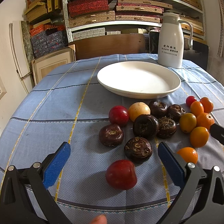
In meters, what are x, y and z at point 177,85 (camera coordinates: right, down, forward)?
(0.176, -0.072, 0.242)

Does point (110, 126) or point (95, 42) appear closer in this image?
point (110, 126)

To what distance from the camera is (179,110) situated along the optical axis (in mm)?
188

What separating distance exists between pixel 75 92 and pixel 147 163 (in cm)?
28.0

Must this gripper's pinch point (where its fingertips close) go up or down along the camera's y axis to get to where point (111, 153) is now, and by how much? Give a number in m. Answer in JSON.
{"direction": "down", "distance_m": 0.029}

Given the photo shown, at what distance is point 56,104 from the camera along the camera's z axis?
11.03 inches

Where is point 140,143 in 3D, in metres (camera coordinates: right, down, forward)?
(0.040, 0.045, 0.144)

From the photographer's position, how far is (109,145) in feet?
0.518

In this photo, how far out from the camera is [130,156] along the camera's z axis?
0.139 m

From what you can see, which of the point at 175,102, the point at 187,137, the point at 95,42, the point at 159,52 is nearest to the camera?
the point at 187,137

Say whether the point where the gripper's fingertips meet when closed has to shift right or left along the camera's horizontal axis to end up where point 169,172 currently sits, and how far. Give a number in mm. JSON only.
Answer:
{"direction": "right", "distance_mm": 50}

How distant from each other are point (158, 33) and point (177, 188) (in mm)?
1331

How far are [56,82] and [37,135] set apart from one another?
0.280 meters

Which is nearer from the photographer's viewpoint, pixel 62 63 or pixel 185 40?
pixel 62 63

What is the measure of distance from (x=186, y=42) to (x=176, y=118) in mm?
2119

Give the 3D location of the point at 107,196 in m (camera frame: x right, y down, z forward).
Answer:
(-0.006, 0.112, 0.109)

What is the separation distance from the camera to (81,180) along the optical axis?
0.128m

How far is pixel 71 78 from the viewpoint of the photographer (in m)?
0.411

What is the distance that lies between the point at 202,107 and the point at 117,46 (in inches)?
45.76

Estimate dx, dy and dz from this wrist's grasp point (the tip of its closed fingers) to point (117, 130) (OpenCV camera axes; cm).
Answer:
(0.6, -0.7, 4.2)

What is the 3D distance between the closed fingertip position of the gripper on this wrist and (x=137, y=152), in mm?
39

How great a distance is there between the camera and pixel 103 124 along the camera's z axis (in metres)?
0.208

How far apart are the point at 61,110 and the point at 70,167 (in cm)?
16.0

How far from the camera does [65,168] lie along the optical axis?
0.464 feet

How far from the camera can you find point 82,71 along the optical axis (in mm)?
465

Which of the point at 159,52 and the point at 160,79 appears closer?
the point at 160,79

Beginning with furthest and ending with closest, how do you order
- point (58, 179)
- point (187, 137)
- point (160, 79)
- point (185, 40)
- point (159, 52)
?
point (185, 40) → point (159, 52) → point (160, 79) → point (187, 137) → point (58, 179)
